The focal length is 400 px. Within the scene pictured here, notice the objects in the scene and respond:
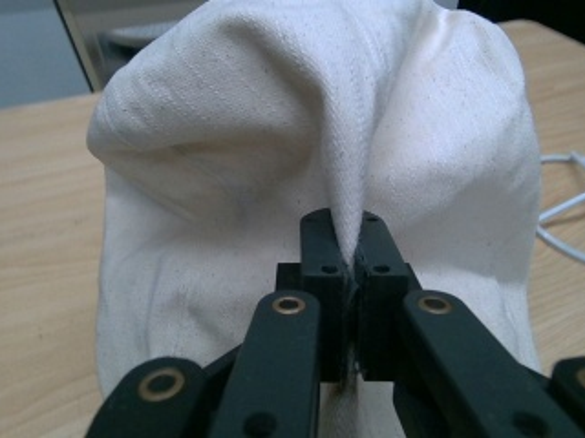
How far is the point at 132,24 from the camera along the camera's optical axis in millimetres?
1337

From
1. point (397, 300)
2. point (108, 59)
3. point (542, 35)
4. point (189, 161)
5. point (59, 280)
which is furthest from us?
point (108, 59)

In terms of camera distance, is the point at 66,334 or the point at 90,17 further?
the point at 90,17

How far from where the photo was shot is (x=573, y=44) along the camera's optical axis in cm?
55.0

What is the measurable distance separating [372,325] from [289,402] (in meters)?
0.035

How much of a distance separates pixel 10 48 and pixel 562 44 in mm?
1433

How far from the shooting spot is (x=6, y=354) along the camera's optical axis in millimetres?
243

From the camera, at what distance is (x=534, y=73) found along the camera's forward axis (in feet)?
1.610

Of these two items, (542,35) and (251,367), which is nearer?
(251,367)

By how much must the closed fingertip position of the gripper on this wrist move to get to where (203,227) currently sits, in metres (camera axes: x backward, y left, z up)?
(-0.024, 0.042, 0.005)

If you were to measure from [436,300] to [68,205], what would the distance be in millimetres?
337

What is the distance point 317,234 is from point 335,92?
34mm

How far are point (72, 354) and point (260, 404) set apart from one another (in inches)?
9.44

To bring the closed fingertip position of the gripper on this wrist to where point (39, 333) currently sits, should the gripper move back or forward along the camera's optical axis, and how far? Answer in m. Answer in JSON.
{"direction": "forward", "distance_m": 0.140}

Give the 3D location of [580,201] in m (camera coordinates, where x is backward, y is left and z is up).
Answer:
(-0.314, -0.233, 0.014)

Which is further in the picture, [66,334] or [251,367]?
[66,334]

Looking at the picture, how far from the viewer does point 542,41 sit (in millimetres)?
558

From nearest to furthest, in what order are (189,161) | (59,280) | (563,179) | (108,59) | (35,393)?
(189,161) → (35,393) → (59,280) → (563,179) → (108,59)

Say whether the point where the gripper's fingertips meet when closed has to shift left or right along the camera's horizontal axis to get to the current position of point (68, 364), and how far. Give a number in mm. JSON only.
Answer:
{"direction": "left", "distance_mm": 146}

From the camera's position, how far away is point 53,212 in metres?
0.326

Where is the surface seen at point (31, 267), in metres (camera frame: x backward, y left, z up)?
(-0.289, 0.189, -0.035)

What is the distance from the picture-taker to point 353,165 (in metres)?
0.093

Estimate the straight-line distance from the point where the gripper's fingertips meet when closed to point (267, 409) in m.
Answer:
0.067

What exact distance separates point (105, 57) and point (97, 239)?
176.2cm

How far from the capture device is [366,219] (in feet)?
0.350

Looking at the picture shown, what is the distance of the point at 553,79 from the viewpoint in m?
0.481

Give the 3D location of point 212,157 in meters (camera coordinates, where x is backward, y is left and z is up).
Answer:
(-0.119, 0.024, 0.018)
